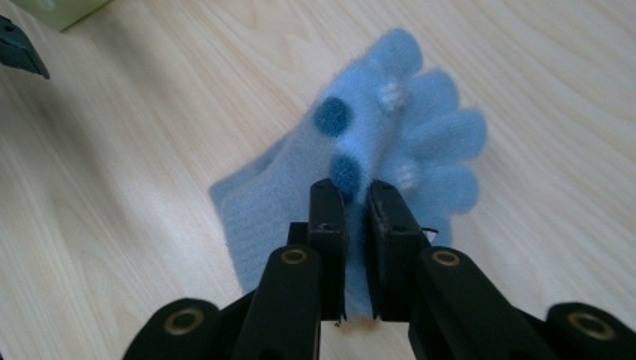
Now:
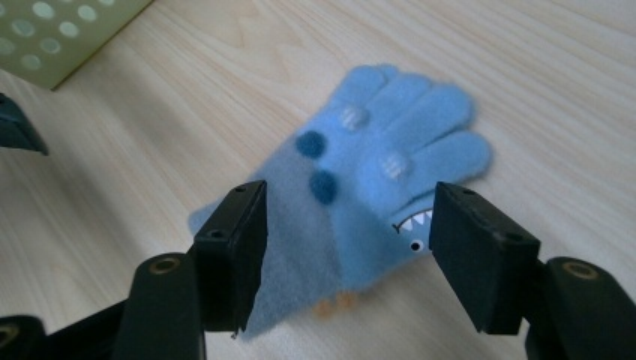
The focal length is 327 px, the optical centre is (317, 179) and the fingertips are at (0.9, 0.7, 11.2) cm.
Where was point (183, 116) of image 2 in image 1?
[191, 83]
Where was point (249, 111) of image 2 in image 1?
[253, 91]
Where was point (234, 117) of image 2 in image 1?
[239, 94]
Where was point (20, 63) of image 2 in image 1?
[34, 1]
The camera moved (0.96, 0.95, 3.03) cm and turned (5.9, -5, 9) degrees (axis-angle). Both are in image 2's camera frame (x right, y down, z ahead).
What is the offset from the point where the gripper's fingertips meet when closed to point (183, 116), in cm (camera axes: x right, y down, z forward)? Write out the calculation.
Same point in image 1: (191, 83)
Lens distortion: small
With the camera's turn undone = (191, 83) rotated by (-5.9, 5, -9) degrees = (215, 138)
Shift in x = 215 - 183 = 32 px
Pixels from centre = 215 - 317 = -102 px
Depth = (focal length * move right - pixels from centre * move ahead) / shift = (327 * 0.96 - (-102) * 3.03) / 32 = (313.92 - (-309.06)) / 32 = 622.98 / 32 = 19.5 cm
Right of the camera = (x - centre x) * depth / focal length = (183 - 317) * 19.5 / 327 = -8.0 cm
Down from the camera = (y - centre y) * depth / focal length = (116 - 179) * 19.5 / 327 = -3.8 cm
From the fingertips = (right, down, depth) - fingertips = (-8.0, -3.8, 19.5) - (0.9, 0.7, 11.2) = (-8.9, -4.5, 8.3) cm
Is that point where the fingertips would close? no
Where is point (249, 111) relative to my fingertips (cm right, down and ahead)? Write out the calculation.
Same point in image 1: (253, 91)
Lens distortion: small
With the camera's turn undone = (253, 91) rotated by (-5.9, 5, -9) degrees = (273, 136)
Shift in y = 136 - 111 = 25 px
Pixels from centre = 136 - 179 = -43 px
Depth = (focal length * move down - pixels from centre * move ahead) / shift = (327 * 0.95 - (-43) * 3.03) / 25 = (310.65 - (-130.29)) / 25 = 440.94 / 25 = 17.6 cm
Right of the camera = (x - centre x) * depth / focal length = (249 - 317) * 17.6 / 327 = -3.7 cm
Down from the camera = (y - centre y) * depth / focal length = (111 - 179) * 17.6 / 327 = -3.7 cm
From the fingertips = (right, down, depth) - fingertips = (-3.7, -3.7, 17.6) - (0.9, 0.7, 11.2) = (-4.6, -4.4, 6.4) cm
Is that point where the fingertips would close? no
